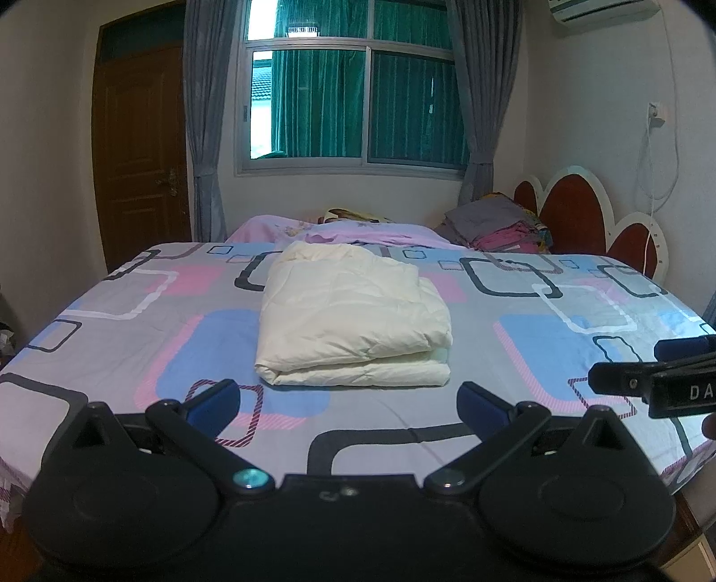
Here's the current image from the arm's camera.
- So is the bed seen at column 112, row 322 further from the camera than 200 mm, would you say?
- yes
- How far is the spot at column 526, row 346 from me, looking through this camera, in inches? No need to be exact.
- 20 in
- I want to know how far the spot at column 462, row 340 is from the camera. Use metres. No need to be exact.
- 0.53 m
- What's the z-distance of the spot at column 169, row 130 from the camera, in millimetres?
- 1718 mm
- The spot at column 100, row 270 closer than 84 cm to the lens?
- no
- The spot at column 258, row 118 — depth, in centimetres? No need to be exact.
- 192 cm
